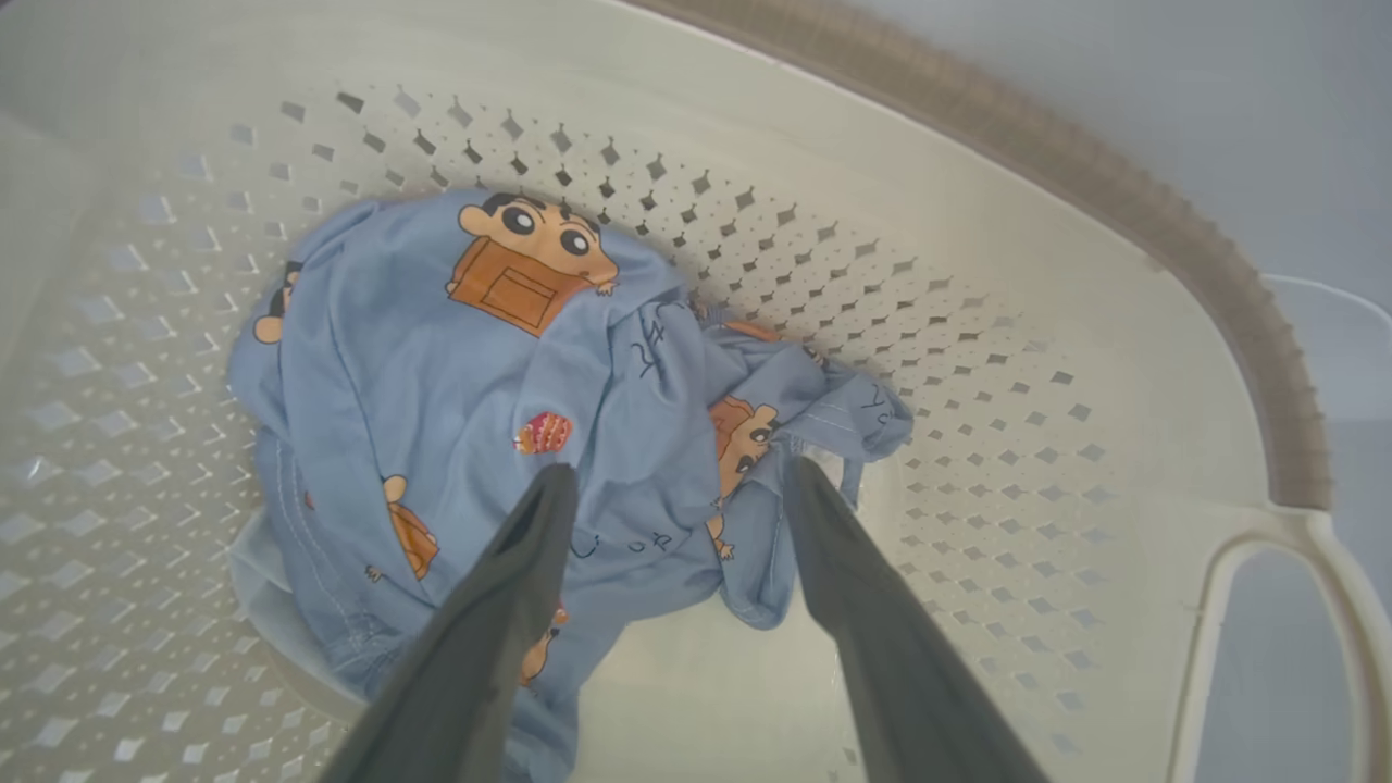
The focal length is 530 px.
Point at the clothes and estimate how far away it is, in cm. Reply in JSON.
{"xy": [435, 371], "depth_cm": 16.1}
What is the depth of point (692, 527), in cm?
19.1
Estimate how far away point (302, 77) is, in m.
0.112
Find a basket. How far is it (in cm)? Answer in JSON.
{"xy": [978, 315], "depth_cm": 15.1}
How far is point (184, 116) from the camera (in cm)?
10.7
